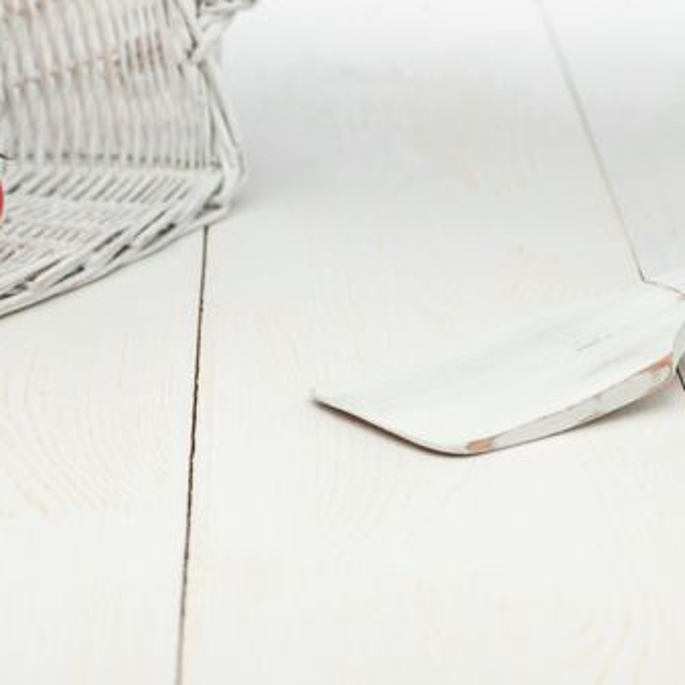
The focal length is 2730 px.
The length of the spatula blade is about 0.149 meters.
